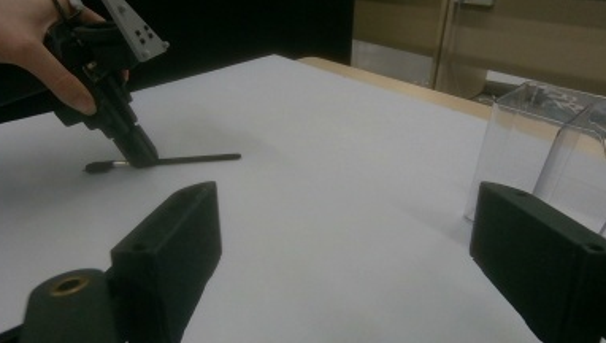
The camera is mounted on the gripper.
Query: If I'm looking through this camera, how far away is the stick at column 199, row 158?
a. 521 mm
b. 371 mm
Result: b. 371 mm
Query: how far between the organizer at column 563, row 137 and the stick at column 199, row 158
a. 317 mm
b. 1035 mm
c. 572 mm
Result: a. 317 mm
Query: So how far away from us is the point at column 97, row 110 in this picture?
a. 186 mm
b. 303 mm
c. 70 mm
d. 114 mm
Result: b. 303 mm
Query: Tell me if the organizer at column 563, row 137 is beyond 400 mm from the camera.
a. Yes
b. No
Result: b. No
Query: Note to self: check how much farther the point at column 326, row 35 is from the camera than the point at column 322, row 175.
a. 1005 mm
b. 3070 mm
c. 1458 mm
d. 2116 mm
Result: a. 1005 mm
